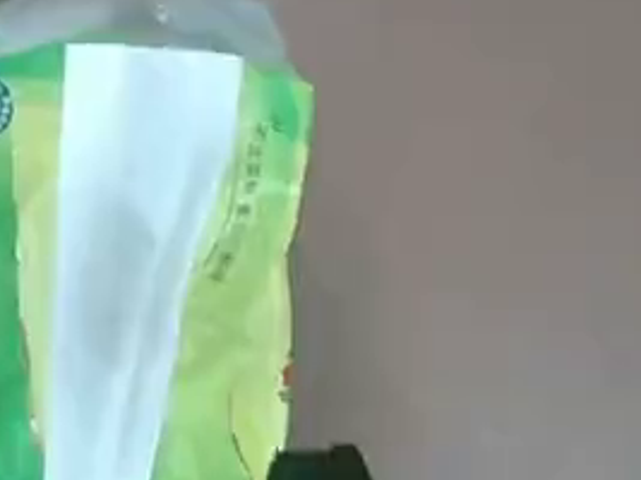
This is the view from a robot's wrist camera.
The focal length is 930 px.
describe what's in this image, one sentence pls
A green and yellow soft package with a white tissue-like strip over it lies on a plain brownish-grey surface, with a dark gripper tip at the bottom edge.
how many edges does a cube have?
12 edges
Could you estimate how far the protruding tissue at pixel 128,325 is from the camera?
Looks like 19.2 centimeters.
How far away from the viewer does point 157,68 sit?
Approximately 17.6 centimeters.
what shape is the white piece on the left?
It's a long strip that is wider at the top and tapers toward the bottom.
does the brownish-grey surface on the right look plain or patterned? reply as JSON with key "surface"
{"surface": "plain"}
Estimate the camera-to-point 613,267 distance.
About 30.2 centimeters from the camera.
